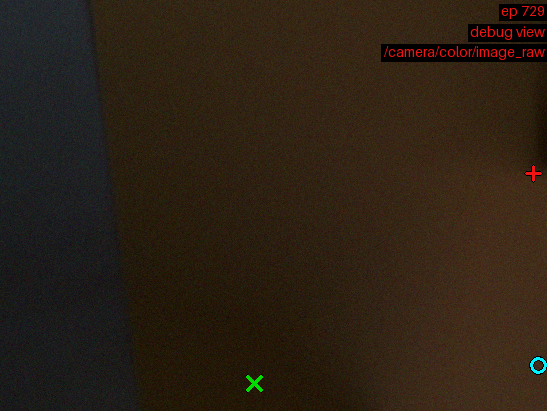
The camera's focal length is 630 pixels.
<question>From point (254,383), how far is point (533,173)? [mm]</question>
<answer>53</answer>
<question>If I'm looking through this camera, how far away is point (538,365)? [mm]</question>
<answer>102</answer>
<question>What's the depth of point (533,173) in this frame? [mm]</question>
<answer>95</answer>
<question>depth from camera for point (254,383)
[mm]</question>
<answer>81</answer>
